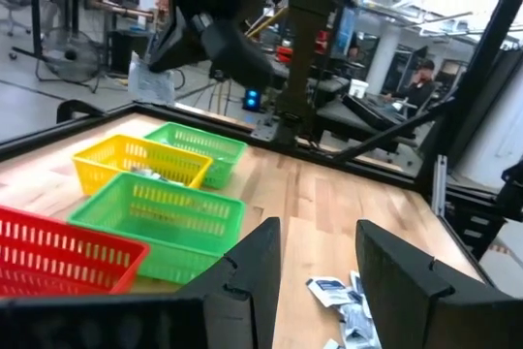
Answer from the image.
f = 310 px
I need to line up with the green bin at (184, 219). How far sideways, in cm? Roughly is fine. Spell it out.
Fifteen centimetres left.
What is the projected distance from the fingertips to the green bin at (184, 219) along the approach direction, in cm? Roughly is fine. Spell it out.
Twenty-seven centimetres.
